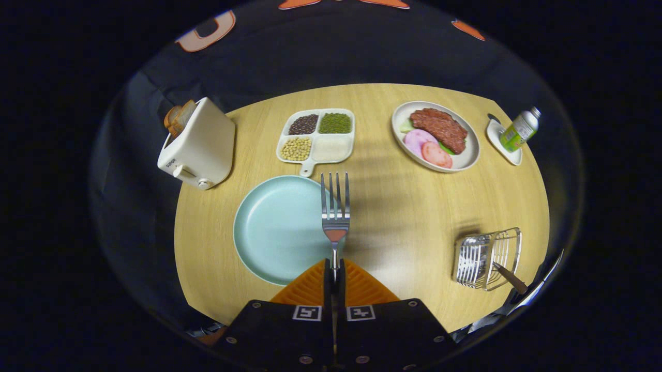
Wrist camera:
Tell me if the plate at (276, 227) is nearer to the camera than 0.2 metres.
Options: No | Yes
No
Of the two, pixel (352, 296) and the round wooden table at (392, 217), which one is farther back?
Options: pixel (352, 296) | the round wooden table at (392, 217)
the round wooden table at (392, 217)
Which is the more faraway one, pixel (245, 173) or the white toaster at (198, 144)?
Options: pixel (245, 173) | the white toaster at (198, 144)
pixel (245, 173)
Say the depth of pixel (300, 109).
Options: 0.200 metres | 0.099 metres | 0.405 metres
0.405 metres
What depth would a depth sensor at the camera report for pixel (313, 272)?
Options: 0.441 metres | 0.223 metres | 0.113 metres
0.113 metres
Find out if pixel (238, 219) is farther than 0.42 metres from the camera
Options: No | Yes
No
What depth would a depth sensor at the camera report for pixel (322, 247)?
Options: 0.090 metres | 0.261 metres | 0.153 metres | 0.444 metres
0.261 metres
